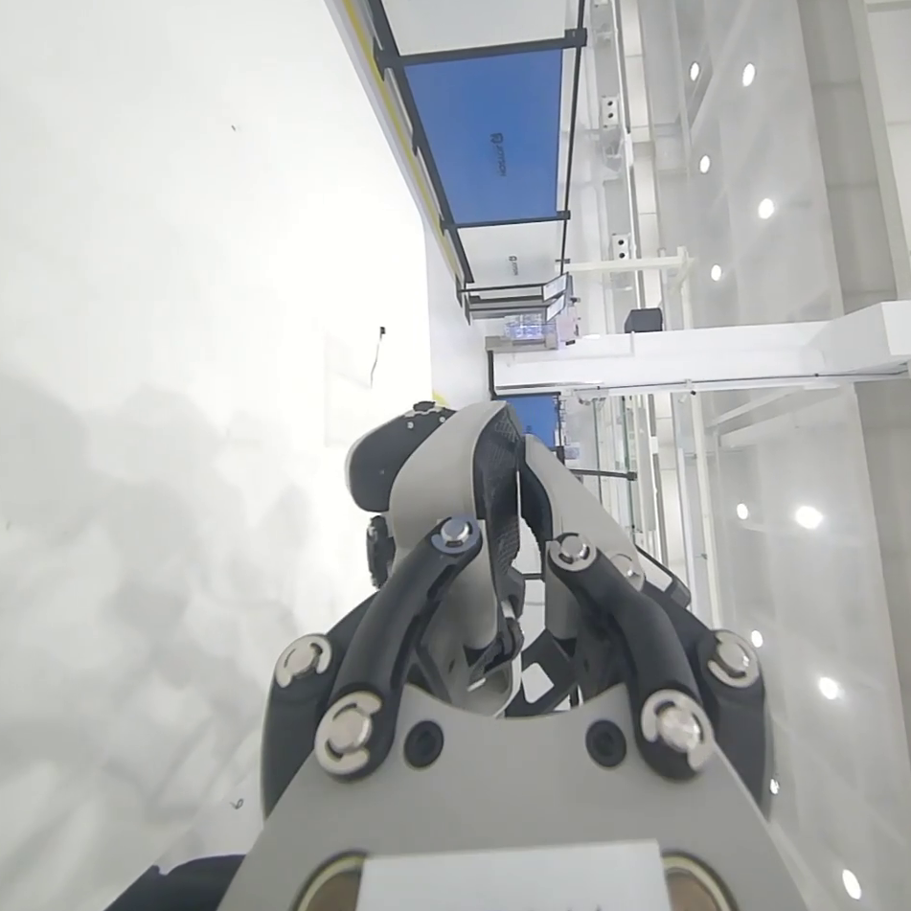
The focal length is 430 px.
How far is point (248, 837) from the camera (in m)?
0.227
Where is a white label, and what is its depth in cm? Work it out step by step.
Location: (596, 876)
Edges: (362, 877), (663, 877)
Span in pixels = 663 - 362 = 301 px
Real span ≈ 3.3 cm
Distance from the camera = focal length · real span / span in pixels = 430 · 3.3 / 301 = 4.7 cm
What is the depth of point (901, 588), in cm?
272.1
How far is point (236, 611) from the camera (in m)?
0.234
